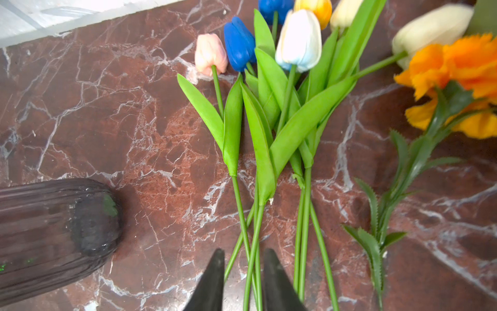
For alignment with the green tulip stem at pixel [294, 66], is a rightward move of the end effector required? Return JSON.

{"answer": true}

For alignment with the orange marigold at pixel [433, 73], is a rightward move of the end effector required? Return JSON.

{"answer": true}

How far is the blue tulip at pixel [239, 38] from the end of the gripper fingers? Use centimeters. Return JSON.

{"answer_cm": 17.6}

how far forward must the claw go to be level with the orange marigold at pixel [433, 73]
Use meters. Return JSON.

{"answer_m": 0.063}

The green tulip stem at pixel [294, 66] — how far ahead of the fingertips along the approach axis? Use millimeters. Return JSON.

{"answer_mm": 101}

